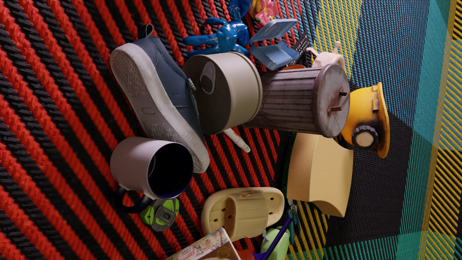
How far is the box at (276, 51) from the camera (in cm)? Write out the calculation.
Edges: (274, 19), (274, 69)
Real span across the line of sight ≈ 10.1 cm
Span in pixels = 69 - 19 = 50 px
Focal length ≈ 330 px
Depth = focal length · real span / span in pixels = 330 · 10.1 / 50 = 66.7 cm
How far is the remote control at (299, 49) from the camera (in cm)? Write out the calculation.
Edges: (305, 32), (287, 69)
Real span across the line of sight ≈ 10.1 cm
Span in pixels = √((305 - 287)² + (69 - 32)²) = 41 px
Depth = focal length · real span / span in pixels = 330 · 10.1 / 41 = 81.3 cm
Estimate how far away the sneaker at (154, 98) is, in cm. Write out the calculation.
Edges: (133, 41), (202, 172)
Real span across the line of sight ≈ 22.9 cm
Span in pixels = √((202 - 133)² + (172 - 41)²) = 148 px
Depth = focal length · real span / span in pixels = 330 · 22.9 / 148 = 51.1 cm
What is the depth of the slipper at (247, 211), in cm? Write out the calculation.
Edges: (200, 217), (283, 211)
Real span across the line of sight ≈ 17.3 cm
Span in pixels = √((283 - 200)² + (217 - 211)²) = 83 px
Depth = focal length · real span / span in pixels = 330 · 17.3 / 83 = 68.8 cm
